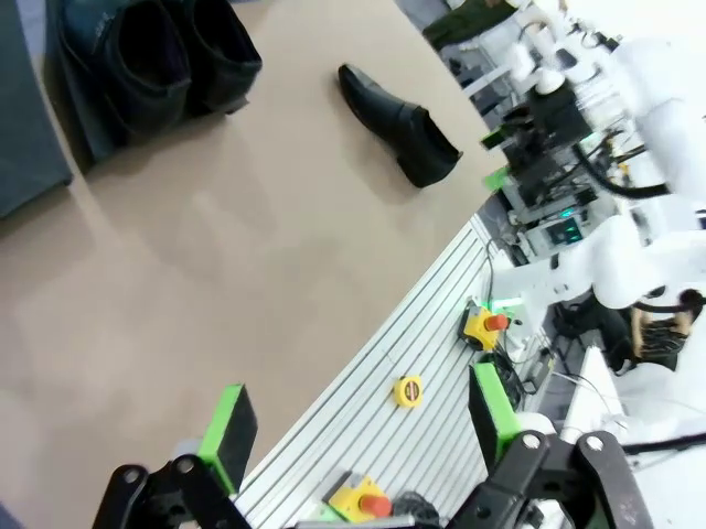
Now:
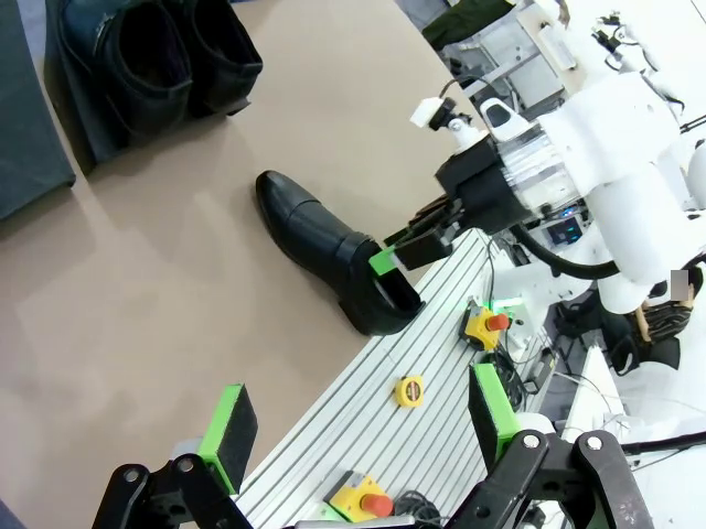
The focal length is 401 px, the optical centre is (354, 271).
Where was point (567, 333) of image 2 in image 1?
[565, 333]
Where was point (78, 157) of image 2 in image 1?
[76, 155]
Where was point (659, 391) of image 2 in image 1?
[657, 392]
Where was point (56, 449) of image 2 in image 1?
[54, 449]
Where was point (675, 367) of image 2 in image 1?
[672, 369]
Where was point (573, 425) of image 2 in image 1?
[571, 425]
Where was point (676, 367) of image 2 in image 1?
[674, 368]
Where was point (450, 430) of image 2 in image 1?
[449, 430]
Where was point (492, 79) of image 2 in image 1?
[491, 80]
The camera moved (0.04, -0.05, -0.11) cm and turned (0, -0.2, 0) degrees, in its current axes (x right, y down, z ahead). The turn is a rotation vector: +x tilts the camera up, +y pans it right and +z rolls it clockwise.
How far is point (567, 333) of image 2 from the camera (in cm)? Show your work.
Same point in image 1: (565, 333)
Lens distortion: too large to triangulate
Estimated depth: about 273.4 cm
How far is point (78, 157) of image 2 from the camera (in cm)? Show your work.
Same point in image 1: (76, 155)
Lens distortion: too large to triangulate
Estimated depth: about 37.5 cm
